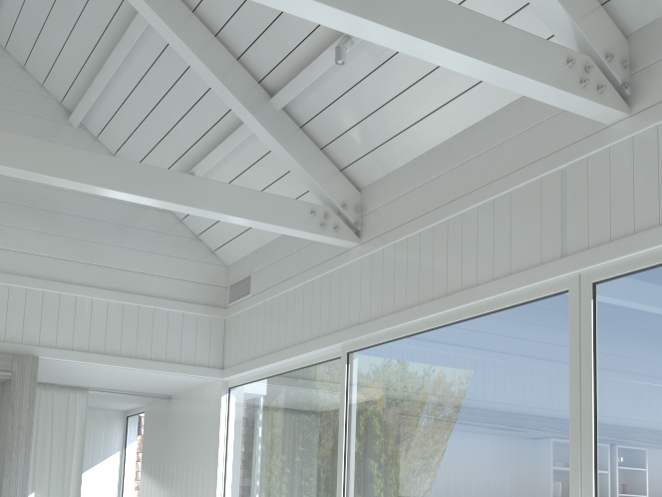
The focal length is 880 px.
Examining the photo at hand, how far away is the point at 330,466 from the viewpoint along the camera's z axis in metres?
6.08

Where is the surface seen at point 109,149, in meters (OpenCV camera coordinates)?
(-1.93, -0.85, 7.84)

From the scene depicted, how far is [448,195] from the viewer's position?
5353 mm

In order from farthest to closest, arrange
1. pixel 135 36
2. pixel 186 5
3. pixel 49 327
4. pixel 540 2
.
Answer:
1. pixel 49 327
2. pixel 135 36
3. pixel 186 5
4. pixel 540 2

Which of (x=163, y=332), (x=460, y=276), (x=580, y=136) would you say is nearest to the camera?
(x=580, y=136)

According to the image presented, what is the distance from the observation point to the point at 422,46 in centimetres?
372

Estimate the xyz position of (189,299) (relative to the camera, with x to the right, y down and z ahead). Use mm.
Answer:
(-1263, 457, 7882)

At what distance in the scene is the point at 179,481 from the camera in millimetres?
8354

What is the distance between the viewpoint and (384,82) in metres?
5.44

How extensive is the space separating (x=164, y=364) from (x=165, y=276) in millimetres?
790

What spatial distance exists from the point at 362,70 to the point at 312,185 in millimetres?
945

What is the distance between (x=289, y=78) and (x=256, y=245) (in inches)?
80.4

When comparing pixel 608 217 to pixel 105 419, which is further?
pixel 105 419

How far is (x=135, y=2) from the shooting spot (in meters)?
5.81

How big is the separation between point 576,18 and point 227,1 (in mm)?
2362

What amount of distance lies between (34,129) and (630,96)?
16.7 feet

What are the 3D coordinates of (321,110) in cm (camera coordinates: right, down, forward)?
(-6, -88, 593)

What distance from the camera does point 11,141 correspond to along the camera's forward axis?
5087mm

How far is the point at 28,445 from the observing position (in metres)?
6.76

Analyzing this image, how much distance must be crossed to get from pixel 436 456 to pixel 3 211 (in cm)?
425

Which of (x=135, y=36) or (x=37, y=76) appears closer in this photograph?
(x=135, y=36)

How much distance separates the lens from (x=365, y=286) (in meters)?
5.99

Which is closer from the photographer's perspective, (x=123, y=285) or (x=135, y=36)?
(x=135, y=36)
